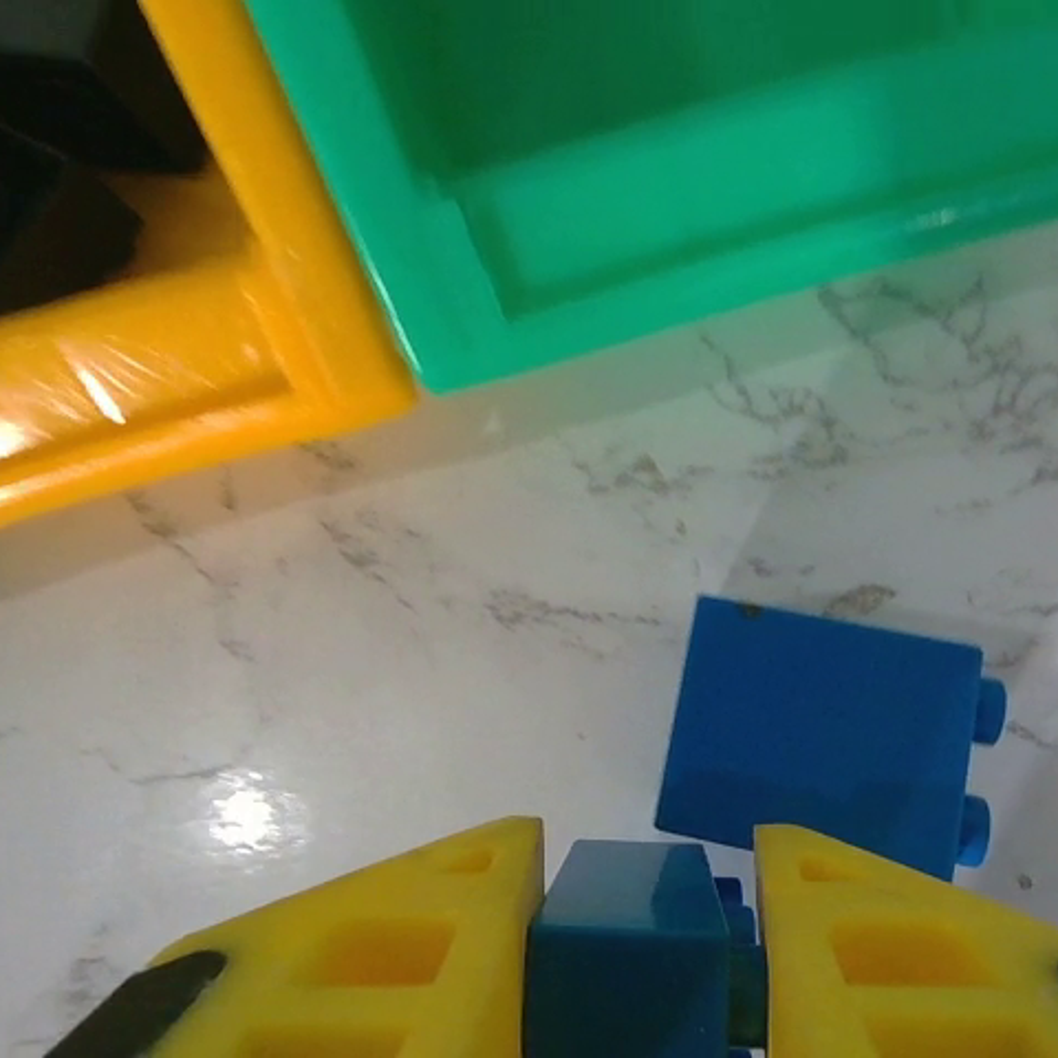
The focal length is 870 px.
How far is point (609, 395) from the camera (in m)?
0.159
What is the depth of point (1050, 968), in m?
0.062
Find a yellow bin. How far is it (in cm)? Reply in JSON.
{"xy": [241, 340], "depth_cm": 12.3}
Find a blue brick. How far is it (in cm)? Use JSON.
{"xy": [629, 935], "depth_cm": 7.8}
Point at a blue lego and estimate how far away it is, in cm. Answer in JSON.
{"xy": [825, 726], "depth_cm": 11.0}
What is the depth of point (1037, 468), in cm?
14.8
